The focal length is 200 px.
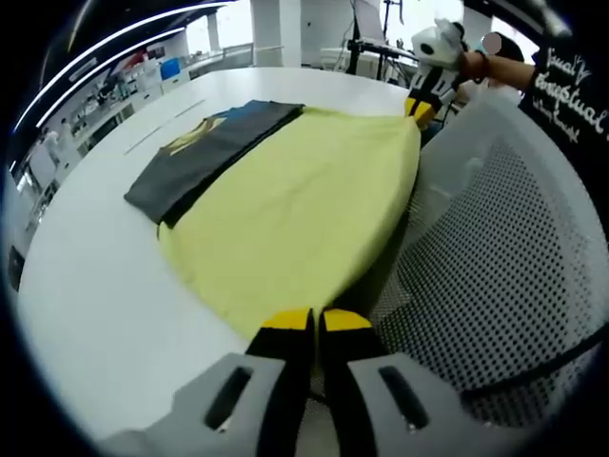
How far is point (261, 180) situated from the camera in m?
0.225

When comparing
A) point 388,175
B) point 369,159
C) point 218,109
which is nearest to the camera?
point 388,175

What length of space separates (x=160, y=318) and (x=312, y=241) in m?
0.164

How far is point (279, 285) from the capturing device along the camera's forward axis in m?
0.145

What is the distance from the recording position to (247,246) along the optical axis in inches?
6.76

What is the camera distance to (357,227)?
0.161 meters

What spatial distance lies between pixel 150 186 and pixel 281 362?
0.306 metres

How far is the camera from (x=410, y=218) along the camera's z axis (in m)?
0.172

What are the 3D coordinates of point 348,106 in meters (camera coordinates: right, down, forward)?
(0.076, -0.259, 0.377)

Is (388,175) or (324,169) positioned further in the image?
(324,169)

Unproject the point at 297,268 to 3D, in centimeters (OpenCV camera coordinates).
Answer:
(-1.3, 3.3, 15.2)

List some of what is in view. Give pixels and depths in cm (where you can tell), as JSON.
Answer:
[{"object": "dark folded cloth", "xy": [205, 152], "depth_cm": 26.4}, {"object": "yellow garment", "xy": [295, 214], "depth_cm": 18.9}, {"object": "white bench", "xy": [86, 286]}]

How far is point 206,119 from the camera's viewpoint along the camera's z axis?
1.147ft

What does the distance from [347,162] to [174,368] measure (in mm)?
283

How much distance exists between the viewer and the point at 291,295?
13.8cm

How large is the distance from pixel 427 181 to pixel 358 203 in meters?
0.081

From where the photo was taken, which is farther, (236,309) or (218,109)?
(218,109)

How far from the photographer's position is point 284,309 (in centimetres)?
13.2
